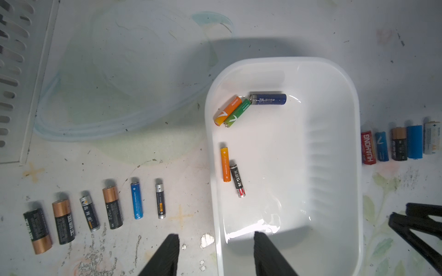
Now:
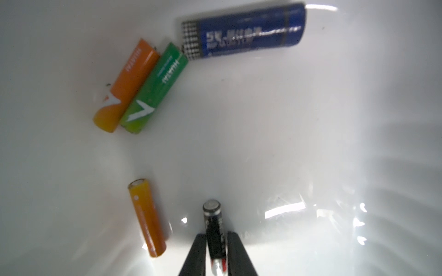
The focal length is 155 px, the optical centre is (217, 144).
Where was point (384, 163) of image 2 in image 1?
[312, 140]
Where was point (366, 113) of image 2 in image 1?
[305, 123]
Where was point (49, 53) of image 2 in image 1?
[203, 92]
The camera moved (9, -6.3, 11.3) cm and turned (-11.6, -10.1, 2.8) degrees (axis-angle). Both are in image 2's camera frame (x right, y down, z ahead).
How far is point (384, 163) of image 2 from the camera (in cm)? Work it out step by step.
In image 1: (312, 140)
Lens distortion: small
Corrected for the turn = (312, 140) rotated by (11.6, 10.1, -2.8) degrees = (358, 99)
Disparity in y = 99 - 163 = -64 px
Pixels from centre = 99 - 144 = -45 px
Depth = (focal length × move down - pixels from centre × move ahead) / disparity = (155 × (-6.3) - (-45) × 11.3) / (-64) = (-976.5 - (-508.5)) / (-64) = -468 / (-64) = 7.3 cm
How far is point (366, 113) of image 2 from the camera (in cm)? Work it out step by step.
In image 1: (305, 123)
Lens distortion: small
Corrected for the turn = (305, 123) rotated by (11.6, 10.1, -2.8) degrees = (350, 78)
Disparity in y = 78 - 113 = -35 px
Pixels from centre = 78 - 144 = -66 px
Depth = (focal length × move down - pixels from centre × move ahead) / disparity = (155 × (-6.3) - (-66) × 11.3) / (-35) = (-976.5 - (-745.8)) / (-35) = -230.7 / (-35) = 6.6 cm
